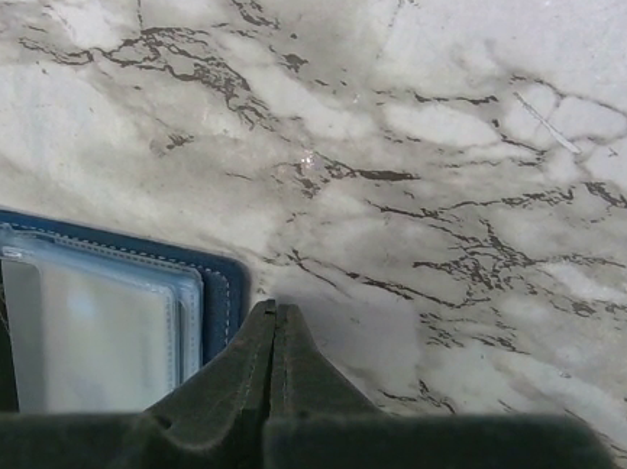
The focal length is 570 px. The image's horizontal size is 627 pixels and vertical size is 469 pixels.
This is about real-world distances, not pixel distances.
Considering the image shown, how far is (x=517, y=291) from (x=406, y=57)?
5.9 centimetres

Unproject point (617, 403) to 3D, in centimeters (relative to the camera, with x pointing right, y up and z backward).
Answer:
(7.3, -4.1, -13.6)

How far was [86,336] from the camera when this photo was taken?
6.30 inches

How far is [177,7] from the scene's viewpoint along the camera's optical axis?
13.0 centimetres

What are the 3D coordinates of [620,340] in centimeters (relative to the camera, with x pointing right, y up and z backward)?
(7.1, -2.5, -13.1)

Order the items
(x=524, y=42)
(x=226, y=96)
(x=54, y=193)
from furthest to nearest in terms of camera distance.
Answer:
(x=54, y=193)
(x=226, y=96)
(x=524, y=42)

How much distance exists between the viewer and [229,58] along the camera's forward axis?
0.131 metres

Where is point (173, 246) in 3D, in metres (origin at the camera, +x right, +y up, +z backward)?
(-0.038, -0.003, -0.153)

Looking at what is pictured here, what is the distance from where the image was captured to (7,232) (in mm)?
162

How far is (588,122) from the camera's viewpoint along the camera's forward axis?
116 mm

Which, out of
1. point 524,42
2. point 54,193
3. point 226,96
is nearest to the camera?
point 524,42

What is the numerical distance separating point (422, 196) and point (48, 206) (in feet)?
0.341

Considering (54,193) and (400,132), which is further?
(54,193)

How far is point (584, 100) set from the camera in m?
0.115

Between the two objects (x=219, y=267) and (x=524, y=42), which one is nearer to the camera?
(x=524, y=42)

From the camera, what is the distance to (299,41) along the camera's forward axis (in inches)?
4.93

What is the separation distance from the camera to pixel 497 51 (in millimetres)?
116

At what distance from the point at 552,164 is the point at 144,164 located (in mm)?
98

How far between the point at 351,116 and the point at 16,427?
106 mm

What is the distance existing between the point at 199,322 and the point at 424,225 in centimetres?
6.3

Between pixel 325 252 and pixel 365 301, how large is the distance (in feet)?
0.054

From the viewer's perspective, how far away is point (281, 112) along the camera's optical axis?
13.2 centimetres

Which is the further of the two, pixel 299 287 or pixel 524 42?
pixel 299 287
